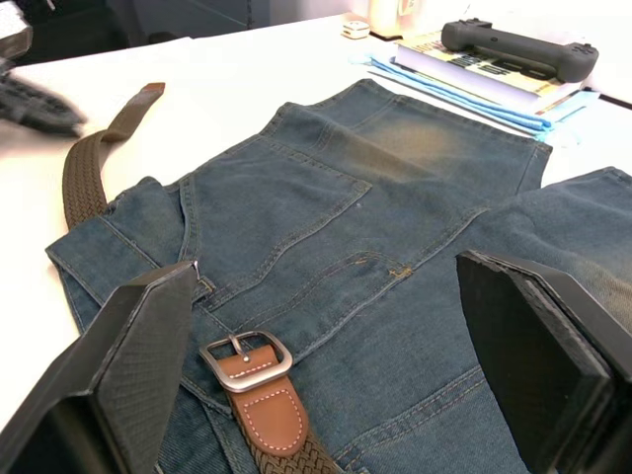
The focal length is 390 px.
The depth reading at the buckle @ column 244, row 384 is 8in.
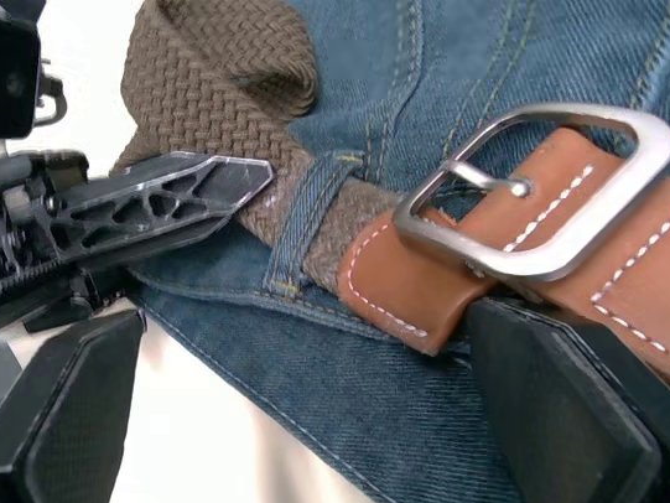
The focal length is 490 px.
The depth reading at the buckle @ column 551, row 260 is 3in.
